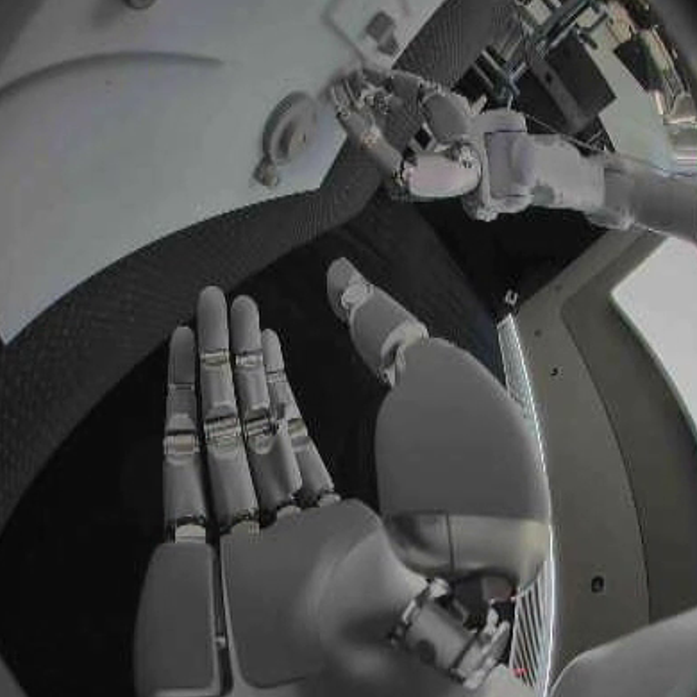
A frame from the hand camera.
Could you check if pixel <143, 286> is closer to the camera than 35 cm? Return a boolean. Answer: True
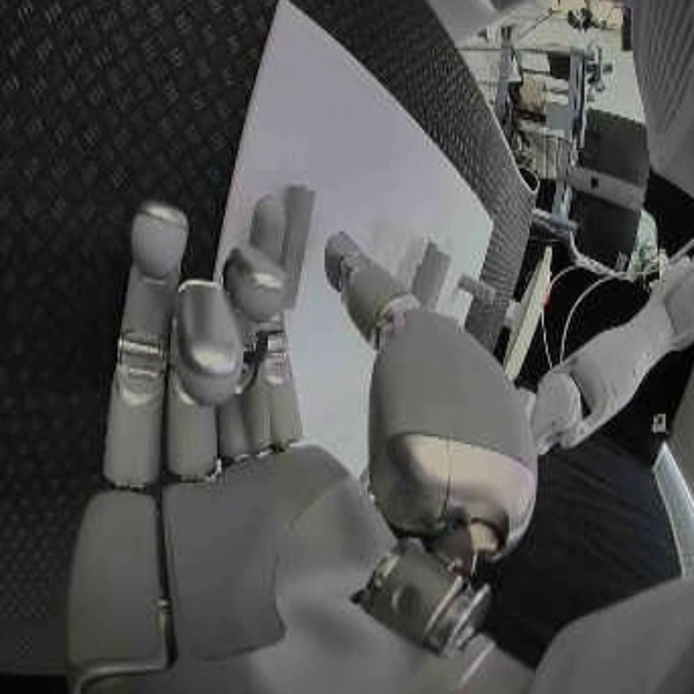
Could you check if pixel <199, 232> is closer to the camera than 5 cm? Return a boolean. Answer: False
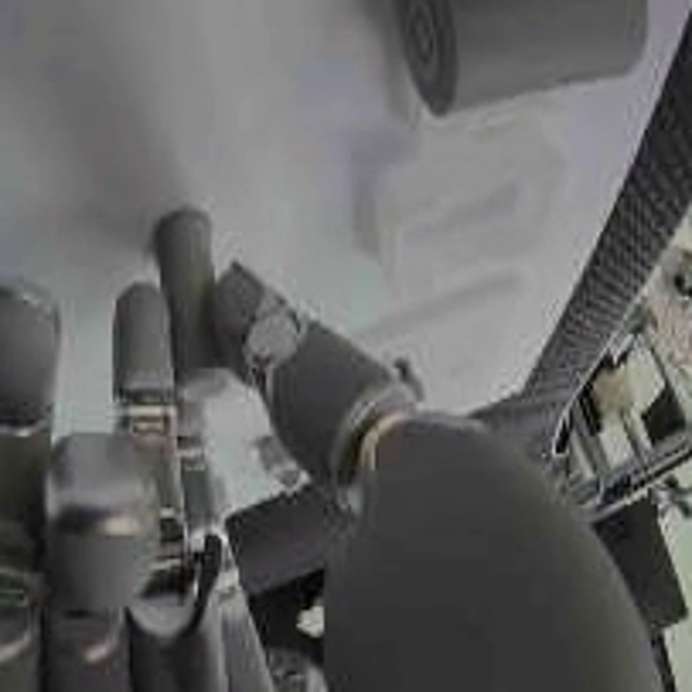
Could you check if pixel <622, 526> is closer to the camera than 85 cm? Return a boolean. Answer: False
